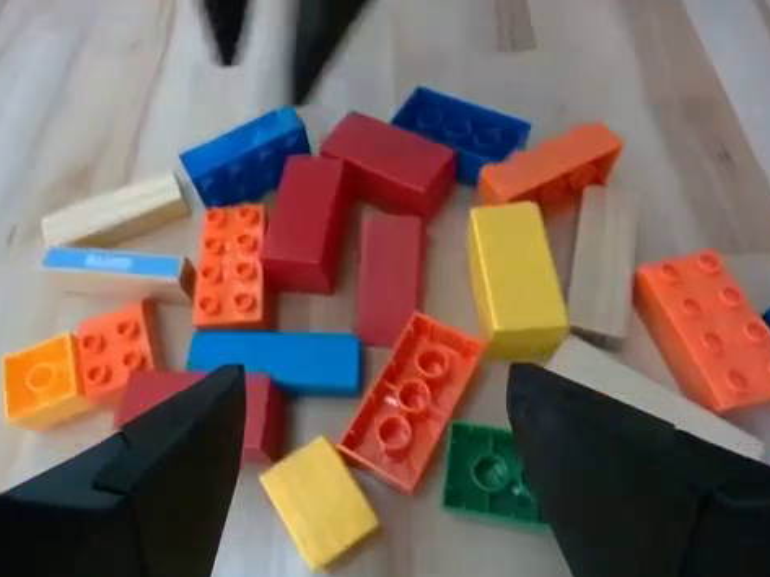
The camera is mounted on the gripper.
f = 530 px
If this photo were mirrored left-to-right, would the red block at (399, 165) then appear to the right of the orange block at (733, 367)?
yes
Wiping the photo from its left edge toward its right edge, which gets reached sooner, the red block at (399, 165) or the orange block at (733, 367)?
the red block
